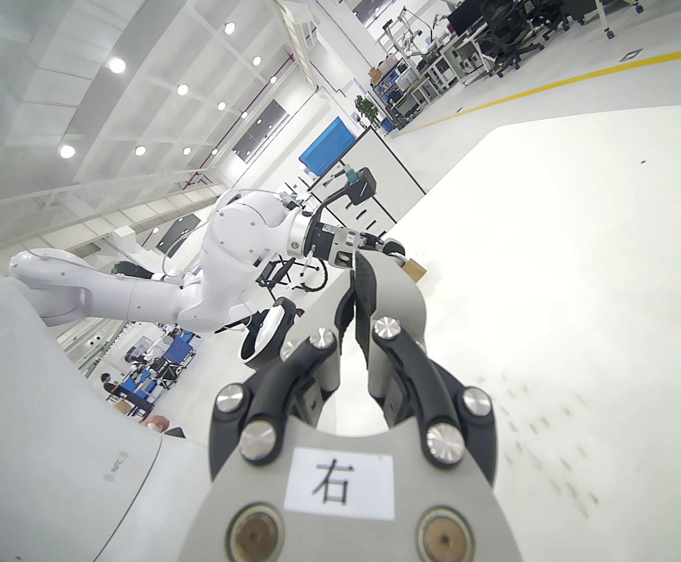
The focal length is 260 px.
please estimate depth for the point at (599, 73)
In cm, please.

165.2 cm

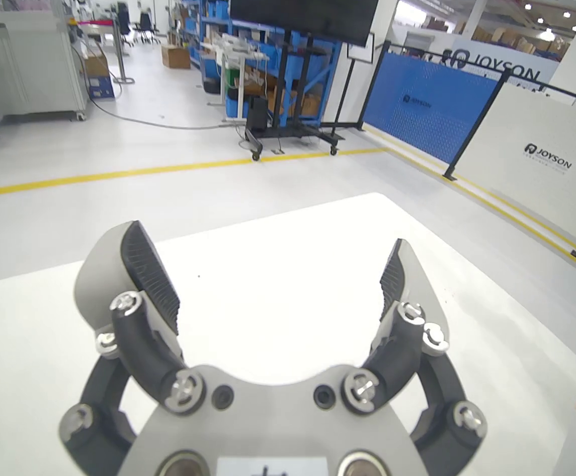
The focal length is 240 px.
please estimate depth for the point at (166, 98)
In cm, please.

306.8 cm

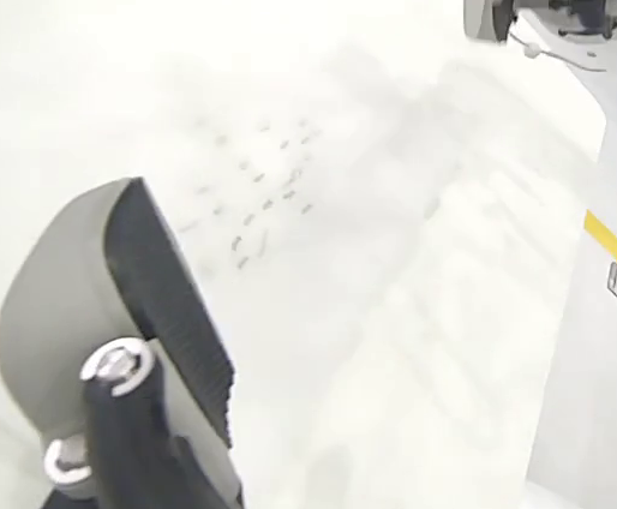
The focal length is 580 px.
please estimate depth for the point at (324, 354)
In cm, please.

29.3 cm

